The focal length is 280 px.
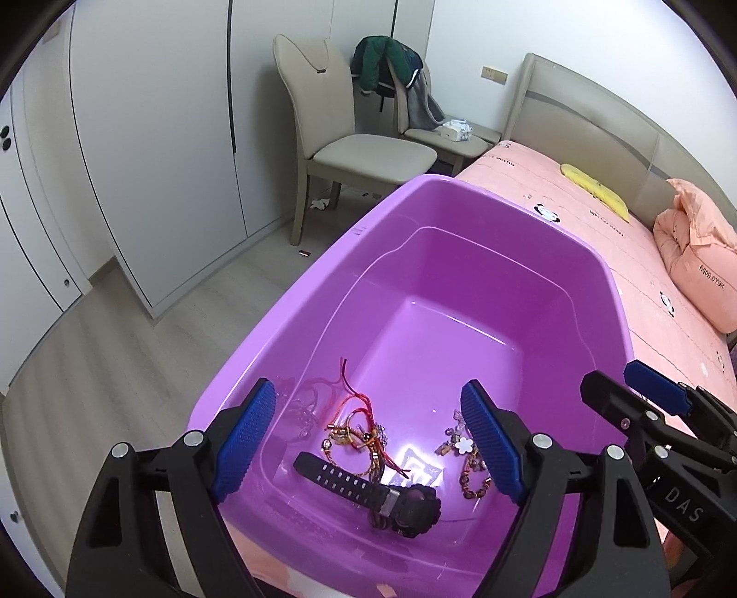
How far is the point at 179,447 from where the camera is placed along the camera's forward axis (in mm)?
63

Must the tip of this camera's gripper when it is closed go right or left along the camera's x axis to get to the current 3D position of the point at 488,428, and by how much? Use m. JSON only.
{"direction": "right", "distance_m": 0.041}

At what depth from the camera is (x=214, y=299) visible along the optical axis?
3.149ft

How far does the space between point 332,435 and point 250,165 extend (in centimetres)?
101.3

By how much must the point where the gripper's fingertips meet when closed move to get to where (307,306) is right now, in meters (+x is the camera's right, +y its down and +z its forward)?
(-0.035, -0.035, 0.027)

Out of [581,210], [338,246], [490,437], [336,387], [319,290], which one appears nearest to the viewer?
[490,437]

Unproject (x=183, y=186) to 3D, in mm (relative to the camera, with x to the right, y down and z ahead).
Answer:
(-609, -398, 712)

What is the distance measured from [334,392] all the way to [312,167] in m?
0.86

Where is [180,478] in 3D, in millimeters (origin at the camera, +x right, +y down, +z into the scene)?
(-50, 45, 52)

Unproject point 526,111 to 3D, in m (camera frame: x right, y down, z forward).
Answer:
(0.913, -1.143, 1.149)

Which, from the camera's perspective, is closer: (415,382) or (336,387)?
(336,387)

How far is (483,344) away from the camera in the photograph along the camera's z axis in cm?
37.3

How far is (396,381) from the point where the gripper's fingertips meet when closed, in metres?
0.20

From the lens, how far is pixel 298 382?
7.11 inches

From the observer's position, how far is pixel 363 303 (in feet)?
0.82

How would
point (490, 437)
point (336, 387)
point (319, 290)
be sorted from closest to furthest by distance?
point (490, 437) → point (319, 290) → point (336, 387)

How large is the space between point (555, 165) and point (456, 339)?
1.47m

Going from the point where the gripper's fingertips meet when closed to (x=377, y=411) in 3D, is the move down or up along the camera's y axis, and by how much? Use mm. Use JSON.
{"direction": "down", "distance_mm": 80}

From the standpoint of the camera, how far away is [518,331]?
0.36m

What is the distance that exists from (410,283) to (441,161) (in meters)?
1.05

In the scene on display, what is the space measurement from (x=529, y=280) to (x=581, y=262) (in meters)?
0.07

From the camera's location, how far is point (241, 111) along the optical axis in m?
0.72

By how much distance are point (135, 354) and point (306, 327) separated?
1024mm

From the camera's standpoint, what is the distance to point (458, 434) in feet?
0.93

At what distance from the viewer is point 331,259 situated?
0.17m

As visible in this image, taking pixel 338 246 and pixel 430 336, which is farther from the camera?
pixel 430 336
